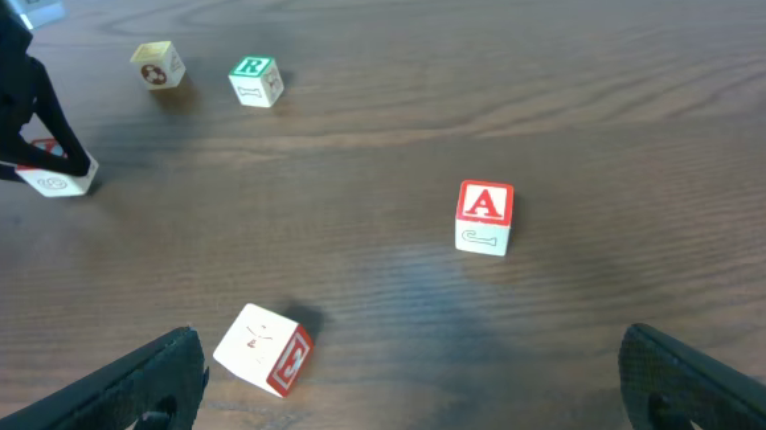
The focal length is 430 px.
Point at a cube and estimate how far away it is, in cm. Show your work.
Position in the image: (263, 351)
Edge pixels: (229, 328), (299, 368)
Size in the image = sqrt((299 - 229)^2 + (368 - 328)^2) = 81 px
Physical size: about 3.9 cm
Distance = focal length * physical size / size in the image = 430 * 3.9 / 81 = 20.7 cm
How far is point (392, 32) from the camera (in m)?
0.42
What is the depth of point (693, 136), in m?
0.30
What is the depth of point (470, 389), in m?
0.21
